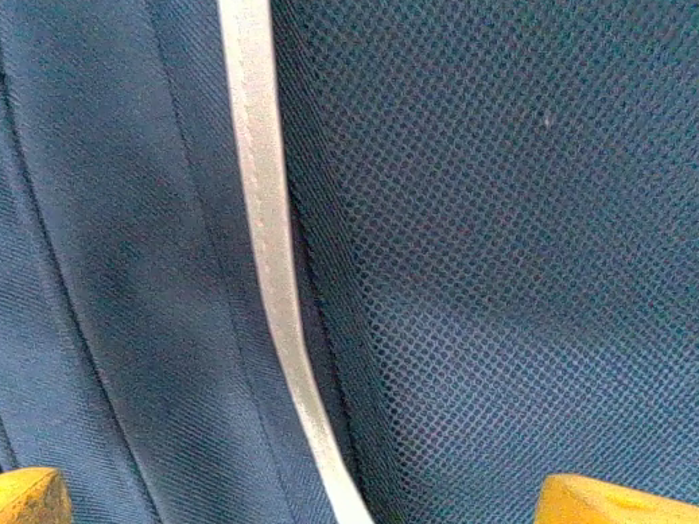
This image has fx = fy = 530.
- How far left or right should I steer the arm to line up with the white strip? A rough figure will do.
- left: 1cm
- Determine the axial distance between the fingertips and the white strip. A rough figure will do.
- ~3cm
